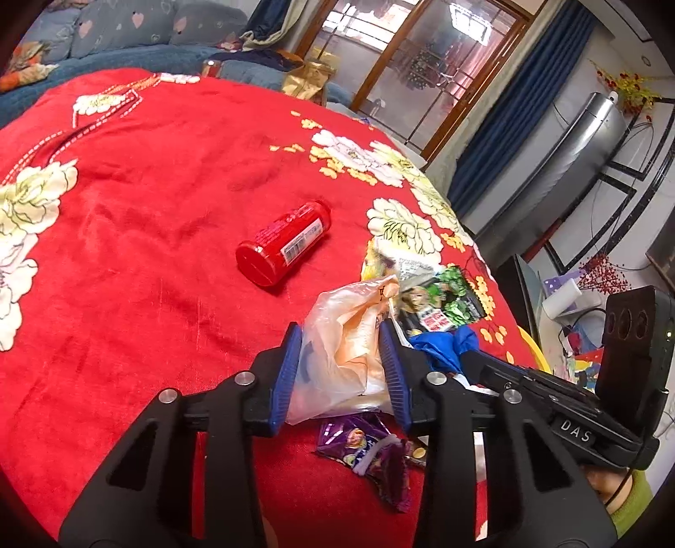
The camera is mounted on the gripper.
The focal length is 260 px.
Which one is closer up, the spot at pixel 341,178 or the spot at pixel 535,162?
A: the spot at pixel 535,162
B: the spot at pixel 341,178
B: the spot at pixel 341,178
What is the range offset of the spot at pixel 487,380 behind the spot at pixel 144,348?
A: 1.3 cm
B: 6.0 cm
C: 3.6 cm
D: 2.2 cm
C: 3.6 cm
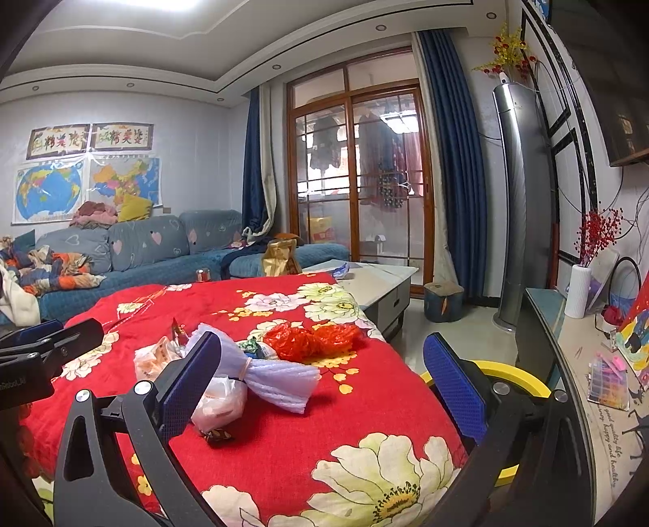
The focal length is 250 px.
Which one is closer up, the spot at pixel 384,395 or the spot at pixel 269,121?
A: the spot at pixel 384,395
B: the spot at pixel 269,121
A: the spot at pixel 384,395
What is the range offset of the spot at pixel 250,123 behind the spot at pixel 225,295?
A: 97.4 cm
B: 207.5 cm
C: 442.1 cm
B: 207.5 cm
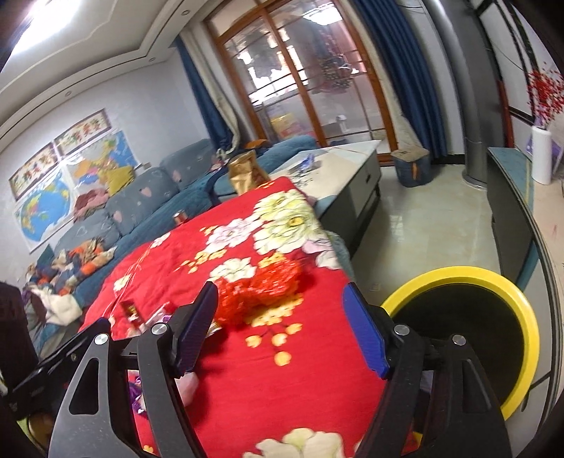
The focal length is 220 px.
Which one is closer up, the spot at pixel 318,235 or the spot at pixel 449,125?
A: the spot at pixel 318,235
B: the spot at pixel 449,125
A: the spot at pixel 318,235
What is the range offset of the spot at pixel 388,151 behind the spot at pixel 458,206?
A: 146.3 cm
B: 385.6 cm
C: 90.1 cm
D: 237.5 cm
C: 90.1 cm
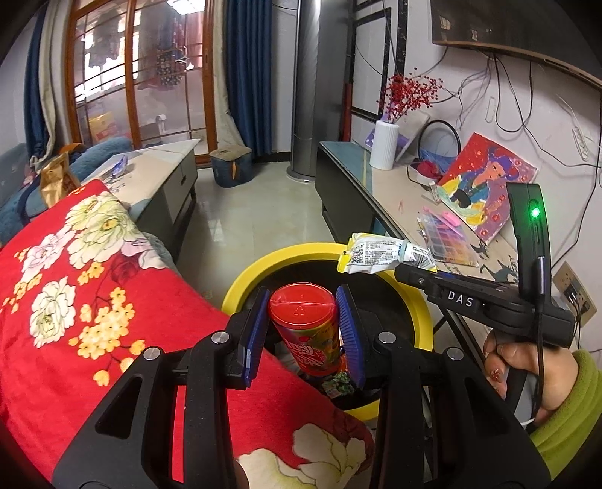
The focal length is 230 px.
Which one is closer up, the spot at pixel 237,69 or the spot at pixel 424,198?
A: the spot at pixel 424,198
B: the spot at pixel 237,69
A: the spot at pixel 424,198
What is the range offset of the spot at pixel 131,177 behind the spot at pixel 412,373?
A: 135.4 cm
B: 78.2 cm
B: 78.2 cm
